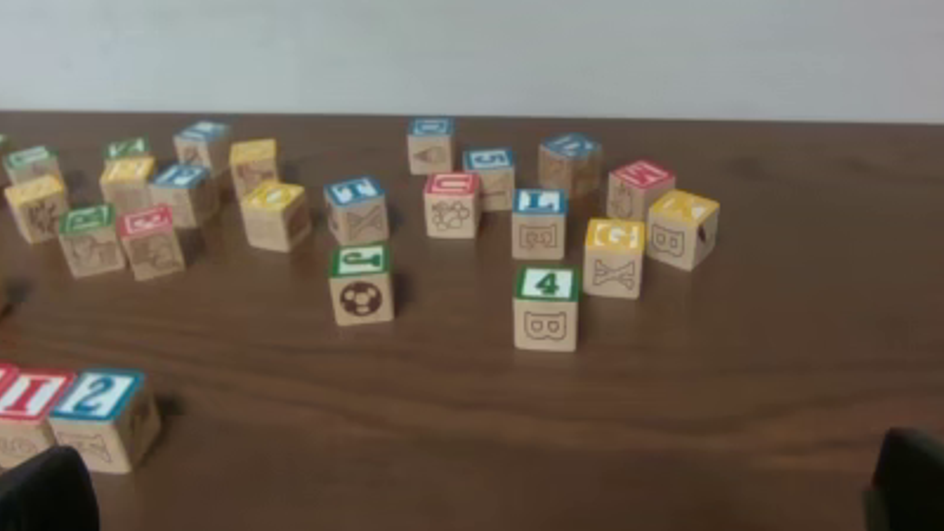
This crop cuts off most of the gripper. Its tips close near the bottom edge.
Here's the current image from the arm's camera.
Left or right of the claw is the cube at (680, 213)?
right
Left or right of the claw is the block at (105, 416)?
left
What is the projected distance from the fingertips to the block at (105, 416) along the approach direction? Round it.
about 17 cm
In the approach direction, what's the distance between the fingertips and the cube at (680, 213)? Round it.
about 32 cm
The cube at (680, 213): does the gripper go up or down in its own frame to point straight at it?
down
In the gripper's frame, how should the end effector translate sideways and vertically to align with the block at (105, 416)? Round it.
left 14 cm / down 12 cm
